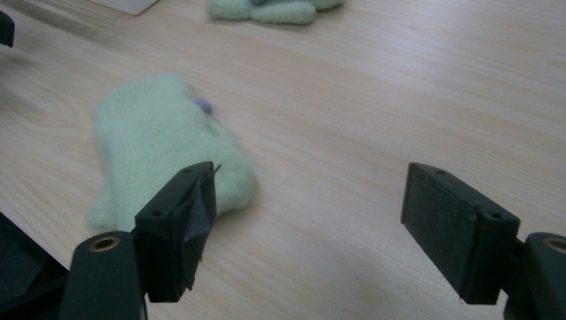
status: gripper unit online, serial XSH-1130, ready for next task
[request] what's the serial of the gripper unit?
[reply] the serial is XSH-1130.
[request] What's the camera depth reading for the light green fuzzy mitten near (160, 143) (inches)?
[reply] 5.7 in
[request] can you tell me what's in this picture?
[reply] two black gripper fingers reach over a pale wood-grain surface with a soft light green fuzzy item on the left, another at the top edge, and part of a whitish object in the top left corner.
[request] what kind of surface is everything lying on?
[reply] it's a flat, light-coloured surface with a wood grain look.
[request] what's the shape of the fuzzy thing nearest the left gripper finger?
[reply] it's a soft, roughly oblong shape with rounded corners that flares out at the bottom.
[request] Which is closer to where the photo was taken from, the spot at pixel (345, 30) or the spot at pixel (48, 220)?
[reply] The spot at pixel (48, 220)
